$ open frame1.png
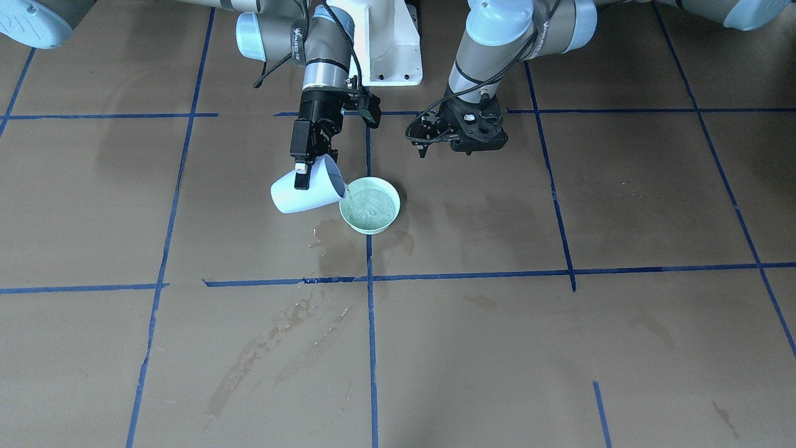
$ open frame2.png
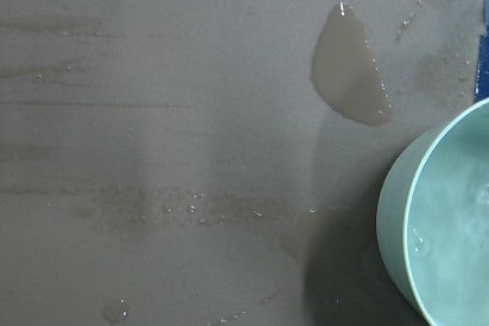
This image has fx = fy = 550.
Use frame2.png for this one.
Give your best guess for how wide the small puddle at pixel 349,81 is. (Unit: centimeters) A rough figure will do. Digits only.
3
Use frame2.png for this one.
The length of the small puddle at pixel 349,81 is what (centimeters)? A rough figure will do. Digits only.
5
